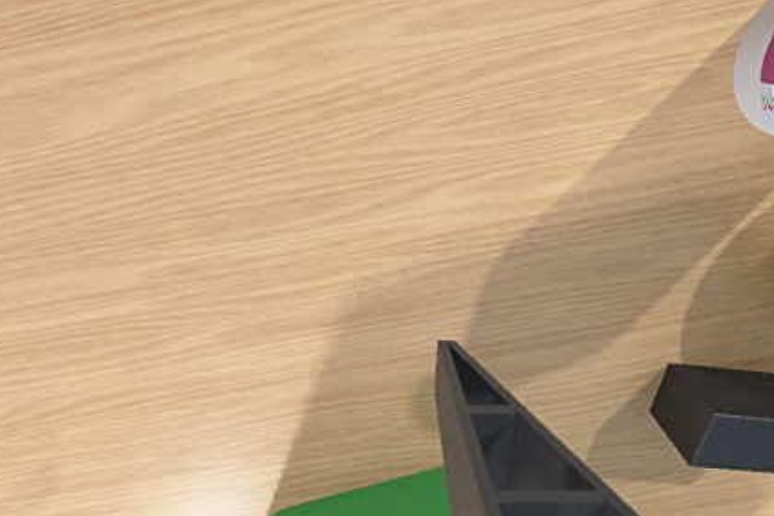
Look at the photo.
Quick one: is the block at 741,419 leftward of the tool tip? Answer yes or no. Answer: no
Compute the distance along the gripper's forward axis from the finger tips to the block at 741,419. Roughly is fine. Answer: 11 cm.
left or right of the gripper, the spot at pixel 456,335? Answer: right
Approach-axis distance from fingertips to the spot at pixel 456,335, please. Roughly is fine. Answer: I'd say 14 cm.
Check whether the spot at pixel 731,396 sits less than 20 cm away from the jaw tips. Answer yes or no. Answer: no
